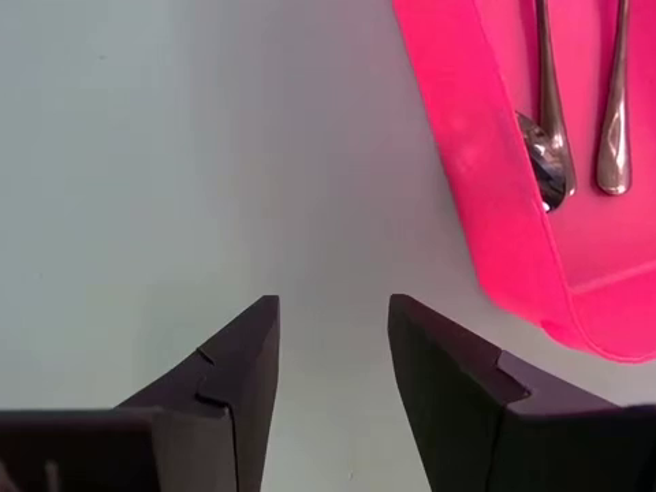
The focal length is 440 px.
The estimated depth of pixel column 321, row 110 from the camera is 0.200 m.
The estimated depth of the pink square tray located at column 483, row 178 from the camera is 0.171 m.
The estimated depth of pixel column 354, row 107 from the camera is 0.203 m.
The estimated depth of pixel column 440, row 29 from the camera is 0.170 m.
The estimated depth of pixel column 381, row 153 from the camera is 0.204 m.
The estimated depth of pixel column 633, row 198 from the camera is 0.222 m.
